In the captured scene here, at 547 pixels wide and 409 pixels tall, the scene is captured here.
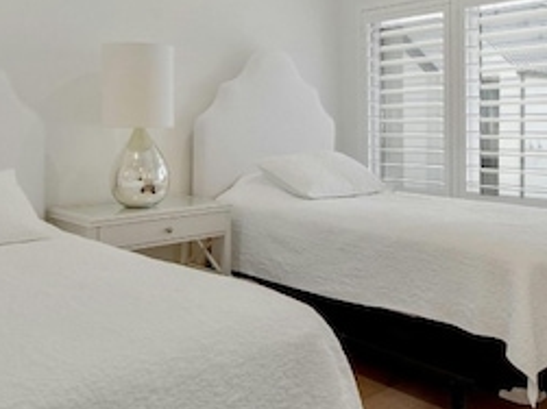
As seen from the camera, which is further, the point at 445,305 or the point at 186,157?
the point at 186,157

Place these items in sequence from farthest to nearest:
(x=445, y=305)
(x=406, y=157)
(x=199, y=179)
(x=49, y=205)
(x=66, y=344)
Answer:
(x=406, y=157), (x=199, y=179), (x=49, y=205), (x=445, y=305), (x=66, y=344)

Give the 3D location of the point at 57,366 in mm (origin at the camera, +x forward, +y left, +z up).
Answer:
(1156, 393, -288)

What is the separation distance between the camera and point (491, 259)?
2.39 metres

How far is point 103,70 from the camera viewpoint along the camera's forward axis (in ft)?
9.31

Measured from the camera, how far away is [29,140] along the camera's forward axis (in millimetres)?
2732

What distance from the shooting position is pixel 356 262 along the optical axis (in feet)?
9.12

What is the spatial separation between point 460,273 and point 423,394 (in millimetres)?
644

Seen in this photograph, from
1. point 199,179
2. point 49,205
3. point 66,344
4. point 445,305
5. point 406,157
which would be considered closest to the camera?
point 66,344

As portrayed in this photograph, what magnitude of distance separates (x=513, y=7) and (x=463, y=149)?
845 millimetres

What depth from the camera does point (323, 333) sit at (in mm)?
1549

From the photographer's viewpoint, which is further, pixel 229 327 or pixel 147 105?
pixel 147 105

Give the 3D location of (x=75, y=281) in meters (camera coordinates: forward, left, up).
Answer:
(1.69, 0.54, -0.20)

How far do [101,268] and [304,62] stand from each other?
2698mm

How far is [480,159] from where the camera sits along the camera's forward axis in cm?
378

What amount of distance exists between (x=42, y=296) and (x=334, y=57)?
128 inches

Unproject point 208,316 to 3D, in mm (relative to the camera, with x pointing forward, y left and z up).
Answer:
(1438, 151, -241)

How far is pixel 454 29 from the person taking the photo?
148 inches

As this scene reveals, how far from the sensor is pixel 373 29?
4.21 meters

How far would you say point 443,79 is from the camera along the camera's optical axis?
3866 millimetres

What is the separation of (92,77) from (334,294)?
1571 millimetres

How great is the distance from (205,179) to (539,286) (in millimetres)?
1779

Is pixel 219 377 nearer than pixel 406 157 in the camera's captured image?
Yes
